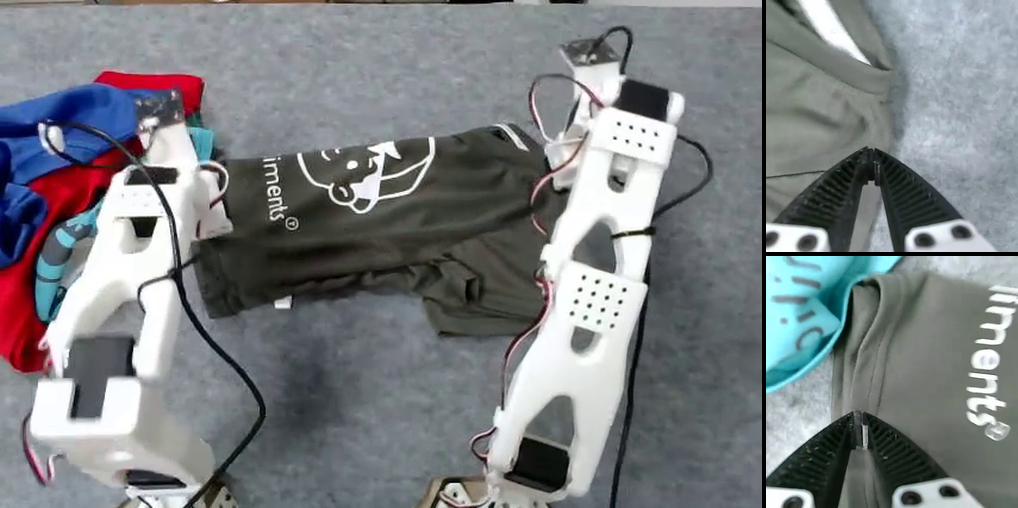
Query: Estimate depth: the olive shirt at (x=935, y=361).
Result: 0.144 metres
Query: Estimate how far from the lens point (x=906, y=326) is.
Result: 0.140 metres
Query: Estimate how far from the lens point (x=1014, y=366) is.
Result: 0.149 metres
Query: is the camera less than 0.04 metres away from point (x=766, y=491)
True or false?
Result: False
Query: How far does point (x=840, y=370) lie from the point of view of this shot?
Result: 0.137 metres
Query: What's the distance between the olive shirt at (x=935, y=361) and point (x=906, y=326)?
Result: 0.027 metres
